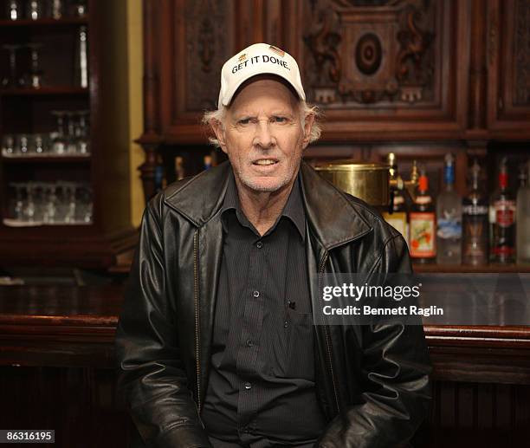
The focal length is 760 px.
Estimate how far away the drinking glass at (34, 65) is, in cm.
345.7
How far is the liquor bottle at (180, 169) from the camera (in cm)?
334.4
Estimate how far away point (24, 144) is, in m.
3.410
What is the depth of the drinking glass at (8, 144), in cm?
341.4
